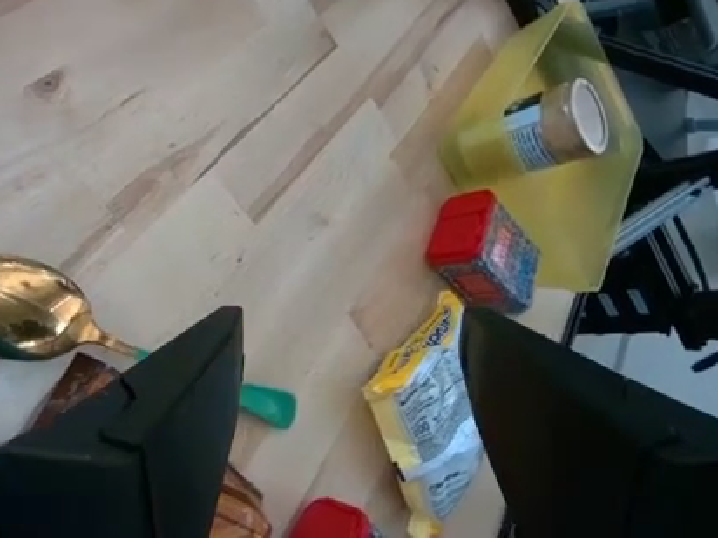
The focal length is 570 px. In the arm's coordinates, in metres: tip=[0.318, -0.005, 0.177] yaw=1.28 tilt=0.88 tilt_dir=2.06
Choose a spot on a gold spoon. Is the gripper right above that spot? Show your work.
Gold spoon: at (6, 310)
Spot straight below the gripper: (65, 346)
Error right in the picture ≈ -0.025 m
Error up in the picture ≈ 0.013 m
Picture right, in the arm's axes = (cos(yaw), sin(yaw)) = (cos(1.28), sin(1.28)) = (0.287, 0.958)
Picture up, in the arm's axes = (-sin(yaw), cos(yaw)) = (-0.958, 0.287)
Move = error right * picture right + error up * picture up = -0.025 * (0.287, 0.958) + 0.013 * (-0.958, 0.287) = (-0.020, -0.020) m
Target = tip + move = (0.318, -0.005) + (-0.020, -0.020) = (0.298, -0.025) m
Distance to move = sqrt((-0.020)^2 + (-0.020)^2) = 0.028 m
Lined up (within 0.02 m)? 0.028 >= 0.02, so no
